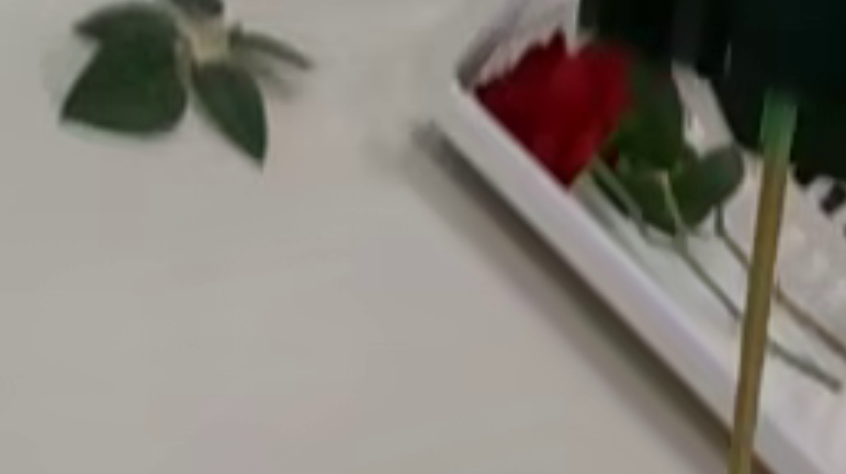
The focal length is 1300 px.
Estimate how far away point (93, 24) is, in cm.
55.7
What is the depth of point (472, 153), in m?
0.677
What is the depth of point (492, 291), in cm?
65.1
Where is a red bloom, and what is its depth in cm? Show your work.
Pixel: (561, 106)
Edges: (528, 54), (610, 136)
Size in pixels = sqrt((610 - 528)**2 + (136 - 54)**2) = 116 px
Physical size ~ 6.3 cm
Depth = focal length * physical size / size in pixels = 1300 * 6.3 / 116 = 70.6 cm
